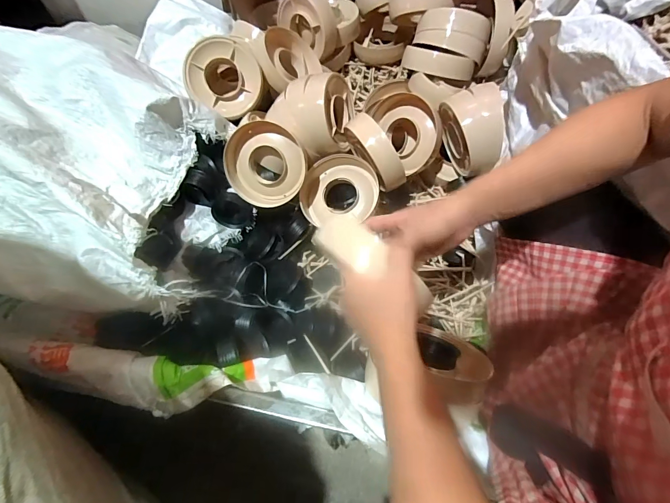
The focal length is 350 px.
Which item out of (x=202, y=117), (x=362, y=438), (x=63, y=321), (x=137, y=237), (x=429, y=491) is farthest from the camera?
(x=202, y=117)

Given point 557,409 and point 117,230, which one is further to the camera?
point 117,230

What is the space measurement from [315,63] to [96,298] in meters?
0.675

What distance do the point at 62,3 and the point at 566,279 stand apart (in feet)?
5.199

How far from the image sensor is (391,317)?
0.300 meters

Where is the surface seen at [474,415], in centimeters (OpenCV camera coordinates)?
(17.7, 20.7, 43.9)

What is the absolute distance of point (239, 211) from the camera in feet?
2.350

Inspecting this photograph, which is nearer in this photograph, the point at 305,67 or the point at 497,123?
the point at 497,123

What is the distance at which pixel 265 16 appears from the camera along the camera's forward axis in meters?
0.911

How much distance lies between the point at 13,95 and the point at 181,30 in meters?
0.408

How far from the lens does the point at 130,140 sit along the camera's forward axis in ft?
2.058

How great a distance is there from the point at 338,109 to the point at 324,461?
0.661 meters

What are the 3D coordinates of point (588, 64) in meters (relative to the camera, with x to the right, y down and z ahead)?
(0.315, -0.232, 0.431)

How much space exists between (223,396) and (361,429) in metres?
0.190

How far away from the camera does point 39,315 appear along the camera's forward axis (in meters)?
0.563

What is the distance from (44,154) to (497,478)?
78.3cm

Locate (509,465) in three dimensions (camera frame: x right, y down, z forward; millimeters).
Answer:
(176, 216, 349)

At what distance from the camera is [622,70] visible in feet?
1.284

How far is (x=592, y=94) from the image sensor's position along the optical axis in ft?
1.452

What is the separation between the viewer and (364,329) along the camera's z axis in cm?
30.4

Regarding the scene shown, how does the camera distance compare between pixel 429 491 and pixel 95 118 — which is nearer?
pixel 429 491

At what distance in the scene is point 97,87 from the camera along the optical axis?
619 mm

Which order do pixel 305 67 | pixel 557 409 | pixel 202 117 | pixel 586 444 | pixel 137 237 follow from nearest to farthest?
pixel 586 444 < pixel 557 409 < pixel 137 237 < pixel 202 117 < pixel 305 67
